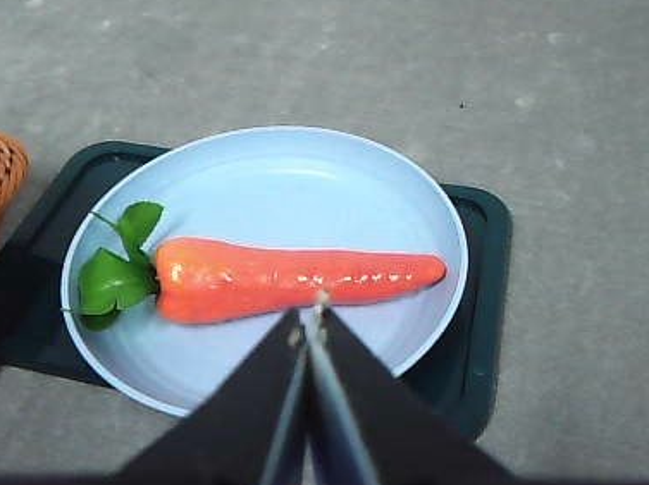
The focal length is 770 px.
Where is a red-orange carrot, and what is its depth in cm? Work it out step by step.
Pixel: (295, 274)
Opposite edges: (157, 280), (438, 280)
Apparent span = 438 − 157 = 281 px
Real span ≈ 13.3 cm
Depth = focal length × real span / apparent span = 770 × 13.3 / 281 = 36.4 cm
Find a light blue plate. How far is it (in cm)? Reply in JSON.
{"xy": [262, 183], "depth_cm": 44.5}
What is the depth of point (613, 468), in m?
0.321
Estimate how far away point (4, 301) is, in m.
0.402
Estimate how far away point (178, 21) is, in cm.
62.2
